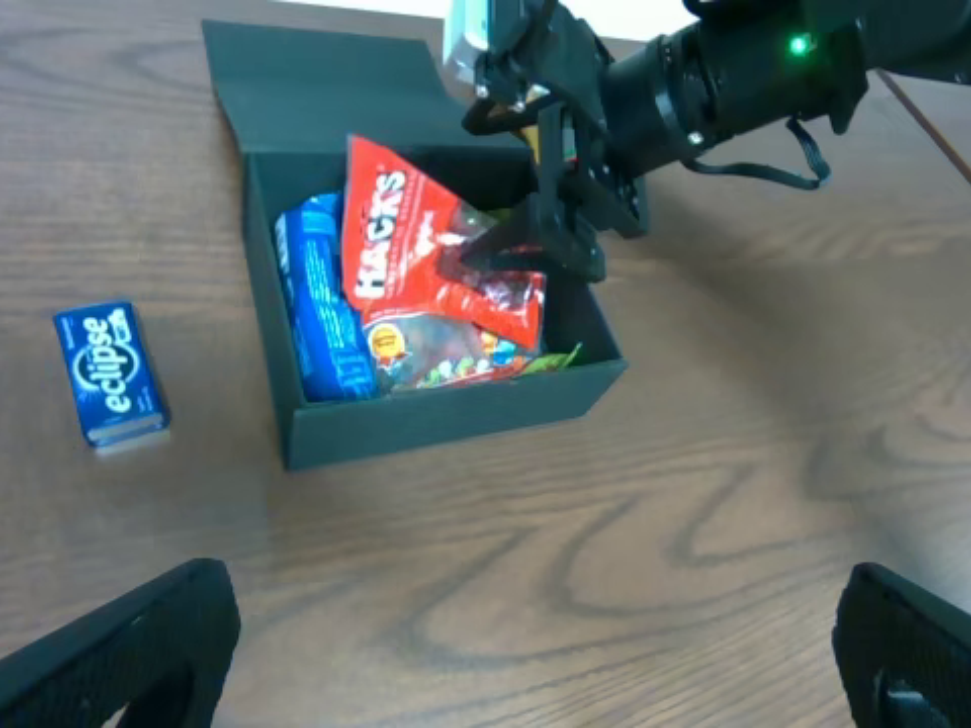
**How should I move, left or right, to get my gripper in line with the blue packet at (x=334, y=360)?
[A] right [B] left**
B

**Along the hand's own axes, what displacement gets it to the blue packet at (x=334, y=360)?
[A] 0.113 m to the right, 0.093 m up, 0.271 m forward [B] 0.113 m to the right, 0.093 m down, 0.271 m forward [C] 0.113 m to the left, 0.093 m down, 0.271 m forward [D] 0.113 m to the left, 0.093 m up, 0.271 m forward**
C

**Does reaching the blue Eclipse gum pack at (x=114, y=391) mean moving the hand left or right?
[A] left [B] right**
A

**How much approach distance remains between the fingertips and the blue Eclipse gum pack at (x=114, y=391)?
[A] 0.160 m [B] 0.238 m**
B

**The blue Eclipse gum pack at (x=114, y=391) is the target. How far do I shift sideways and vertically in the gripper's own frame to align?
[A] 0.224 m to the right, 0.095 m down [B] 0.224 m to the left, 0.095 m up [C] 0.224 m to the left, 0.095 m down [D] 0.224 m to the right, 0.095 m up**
C

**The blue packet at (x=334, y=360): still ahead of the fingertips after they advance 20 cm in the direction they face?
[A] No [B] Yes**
B

